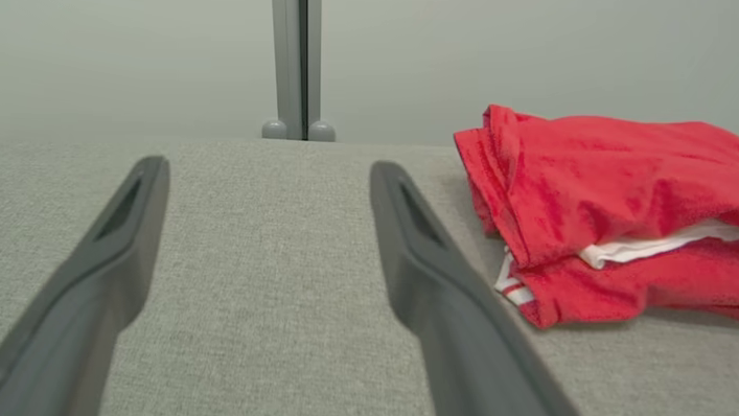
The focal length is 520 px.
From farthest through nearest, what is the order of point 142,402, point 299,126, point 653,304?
point 299,126
point 653,304
point 142,402

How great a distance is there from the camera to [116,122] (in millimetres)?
757

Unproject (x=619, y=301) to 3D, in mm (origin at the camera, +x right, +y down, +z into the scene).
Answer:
(125, 46, 291)

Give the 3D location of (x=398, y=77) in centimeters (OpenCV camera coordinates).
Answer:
(4.1, -18.4, 71.8)

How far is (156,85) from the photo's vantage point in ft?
2.384

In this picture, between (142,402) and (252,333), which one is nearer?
(142,402)

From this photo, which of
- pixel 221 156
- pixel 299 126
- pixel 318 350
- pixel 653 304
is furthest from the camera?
pixel 299 126

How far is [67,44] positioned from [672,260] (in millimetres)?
776

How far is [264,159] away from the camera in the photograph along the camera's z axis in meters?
0.429

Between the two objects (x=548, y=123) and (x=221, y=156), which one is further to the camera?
(x=221, y=156)

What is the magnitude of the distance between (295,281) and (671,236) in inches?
7.96

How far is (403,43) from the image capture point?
689mm

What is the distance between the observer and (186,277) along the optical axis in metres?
0.295

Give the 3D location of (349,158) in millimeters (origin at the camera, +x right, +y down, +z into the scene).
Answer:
(-18, -44, 447)

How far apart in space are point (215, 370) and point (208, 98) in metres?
0.573

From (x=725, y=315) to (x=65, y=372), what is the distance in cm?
34.1

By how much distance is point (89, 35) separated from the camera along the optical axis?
679mm

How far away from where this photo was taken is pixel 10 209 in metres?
0.336

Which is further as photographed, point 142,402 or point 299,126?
point 299,126

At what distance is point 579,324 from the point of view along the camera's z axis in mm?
297

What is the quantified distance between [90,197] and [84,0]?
1.505 feet

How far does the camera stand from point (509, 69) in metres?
0.709

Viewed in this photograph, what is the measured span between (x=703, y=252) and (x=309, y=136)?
1.825ft
